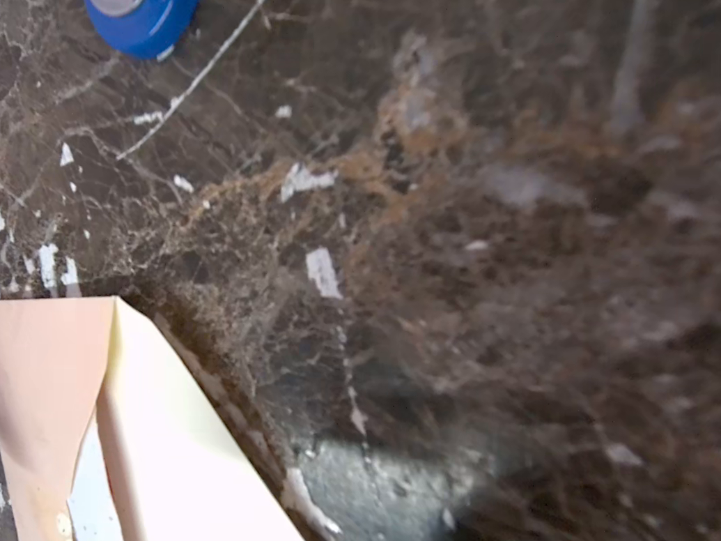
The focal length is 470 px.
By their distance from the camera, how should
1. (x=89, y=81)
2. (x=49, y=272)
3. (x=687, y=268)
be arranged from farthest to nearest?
(x=49, y=272) > (x=89, y=81) > (x=687, y=268)

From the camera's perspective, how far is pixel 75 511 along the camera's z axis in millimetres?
156

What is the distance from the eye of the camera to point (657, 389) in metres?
0.09

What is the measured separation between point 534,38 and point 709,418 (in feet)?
0.20

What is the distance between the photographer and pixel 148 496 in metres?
0.14

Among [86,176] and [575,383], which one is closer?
[575,383]

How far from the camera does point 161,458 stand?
132 mm

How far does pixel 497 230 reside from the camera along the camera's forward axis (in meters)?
0.09

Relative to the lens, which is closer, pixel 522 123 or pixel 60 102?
pixel 522 123

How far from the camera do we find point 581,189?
8.8 cm

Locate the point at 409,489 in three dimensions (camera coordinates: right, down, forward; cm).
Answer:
(1.0, 4.6, 10.6)

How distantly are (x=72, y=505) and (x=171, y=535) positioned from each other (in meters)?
0.05

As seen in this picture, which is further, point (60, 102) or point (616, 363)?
point (60, 102)

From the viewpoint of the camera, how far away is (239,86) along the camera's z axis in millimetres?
109

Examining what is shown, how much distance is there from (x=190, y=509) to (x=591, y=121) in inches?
5.18

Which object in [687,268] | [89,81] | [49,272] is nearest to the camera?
[687,268]

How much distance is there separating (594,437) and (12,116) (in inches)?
7.27

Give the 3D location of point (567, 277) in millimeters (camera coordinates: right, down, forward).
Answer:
(33, 2, 90)

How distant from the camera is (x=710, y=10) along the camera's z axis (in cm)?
8.0

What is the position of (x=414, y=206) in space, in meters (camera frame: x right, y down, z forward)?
(0.009, -0.011, 0.098)

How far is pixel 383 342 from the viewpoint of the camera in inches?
4.08

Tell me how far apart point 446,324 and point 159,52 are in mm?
91

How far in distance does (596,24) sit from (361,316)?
59 millimetres
